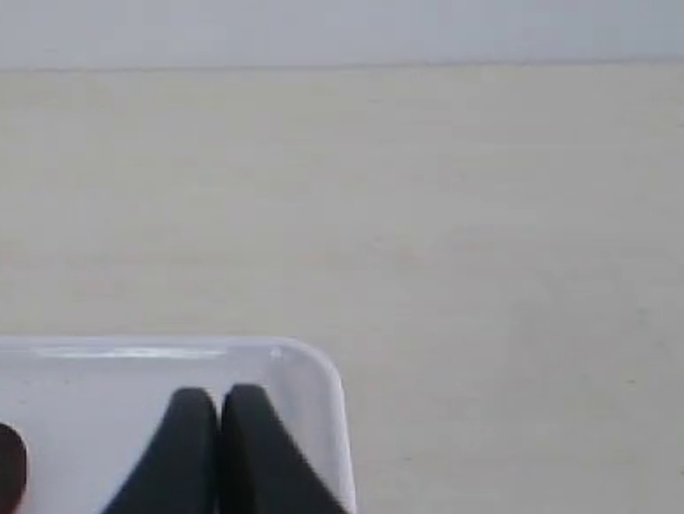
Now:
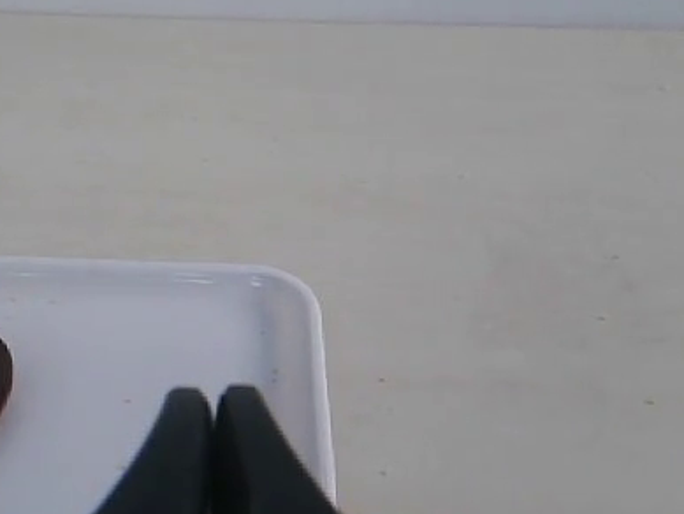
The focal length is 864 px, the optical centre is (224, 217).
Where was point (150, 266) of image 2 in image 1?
[165, 342]
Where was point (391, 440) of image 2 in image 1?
out of view
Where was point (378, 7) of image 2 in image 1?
[386, 57]
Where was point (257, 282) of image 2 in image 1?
[275, 356]
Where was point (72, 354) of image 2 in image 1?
[89, 441]
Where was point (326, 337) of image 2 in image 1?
[348, 413]
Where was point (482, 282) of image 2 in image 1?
[506, 348]
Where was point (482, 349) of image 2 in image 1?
[510, 422]
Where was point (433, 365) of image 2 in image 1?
[460, 442]
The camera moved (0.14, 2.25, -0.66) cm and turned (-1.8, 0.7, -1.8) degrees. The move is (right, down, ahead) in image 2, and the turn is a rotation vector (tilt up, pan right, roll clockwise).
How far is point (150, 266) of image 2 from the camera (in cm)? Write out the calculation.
Same point in image 1: (165, 342)
Lens distortion: small
With the camera's turn undone = (165, 342) rotated by (1.8, -0.7, 1.8) degrees = (151, 312)
Shift in y = 312 - 266 = 46 px
Pixels from centre = 312 - 217 = 95 px
Depth = (focal length × move down - pixels from centre × move ahead) / shift = (864 × 2.25 - 95 × (-0.66)) / 46 = (1944 - (-62.7)) / 46 = 2006.7 / 46 = 43.6 cm
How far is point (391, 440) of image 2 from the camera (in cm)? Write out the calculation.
Same point in image 1: out of view, so can't triangulate
Estimated depth ≈ 35.1 cm
